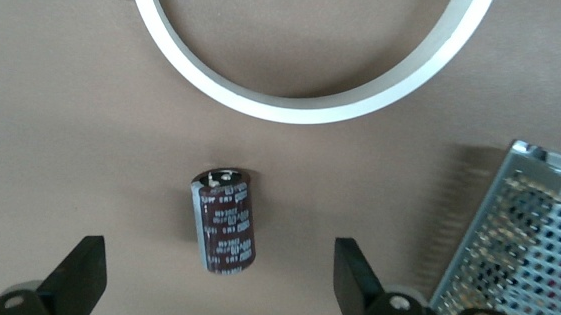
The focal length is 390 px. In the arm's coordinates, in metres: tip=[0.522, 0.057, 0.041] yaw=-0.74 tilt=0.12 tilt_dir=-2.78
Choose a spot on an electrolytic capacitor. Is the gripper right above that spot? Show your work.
Electrolytic capacitor: at (224, 221)
Going straight down, the gripper lands at: (225, 230)
Gap right in the image: about 0.000 m
Gap up in the image: about 0.004 m
Image right, in the arm's axes = (cos(yaw), sin(yaw)) = (cos(-0.74), sin(-0.74)) = (0.738, -0.674)
Image up, in the arm's axes = (-sin(yaw), cos(yaw)) = (0.674, 0.738)
Move = gap right * image right + gap up * image up = 0.000 * (0.738, -0.674) + 0.004 * (0.674, 0.738) = (0.003, 0.003) m
Goal = tip + move = (0.522, 0.057) + (0.003, 0.003) = (0.525, 0.060) m
Distance to move = sqrt(0.003^2 + 0.003^2) = 0.004 m
Lined up (within 0.02 m)? 0.004 < 0.02, so yes
